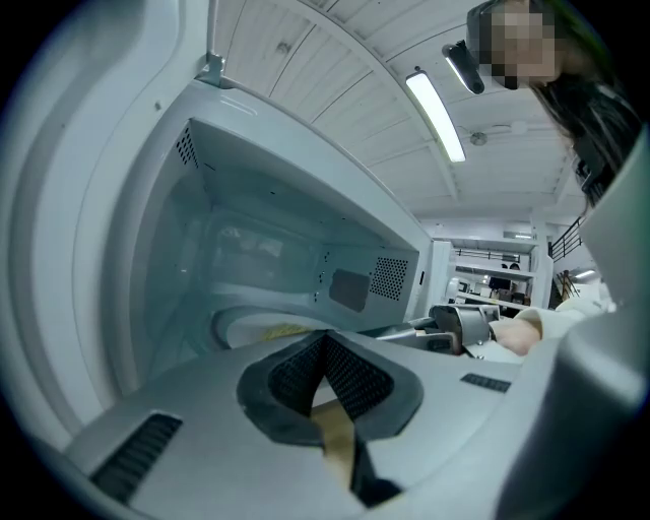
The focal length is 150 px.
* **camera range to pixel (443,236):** 229.7 cm
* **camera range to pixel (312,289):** 41.1 cm
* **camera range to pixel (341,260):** 34.4 cm
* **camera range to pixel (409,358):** 6.3 cm
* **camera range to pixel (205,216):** 24.8 cm
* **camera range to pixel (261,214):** 28.4 cm
